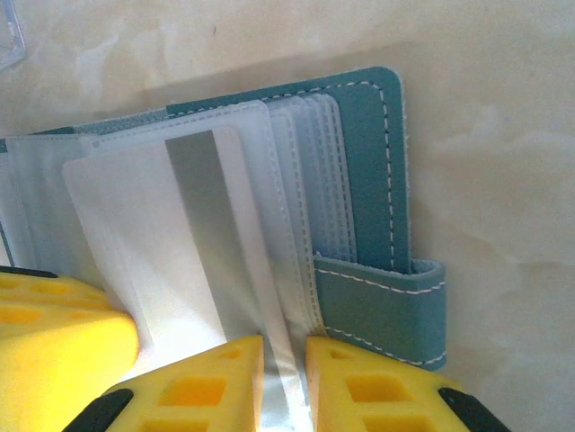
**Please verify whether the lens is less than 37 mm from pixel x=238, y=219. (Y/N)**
N

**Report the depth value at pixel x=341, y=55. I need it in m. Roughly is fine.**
0.08

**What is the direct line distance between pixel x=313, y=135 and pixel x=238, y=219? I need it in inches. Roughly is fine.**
1

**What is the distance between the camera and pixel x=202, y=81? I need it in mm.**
93

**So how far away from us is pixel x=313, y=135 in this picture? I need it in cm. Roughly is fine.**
7

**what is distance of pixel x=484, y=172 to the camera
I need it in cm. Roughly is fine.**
7

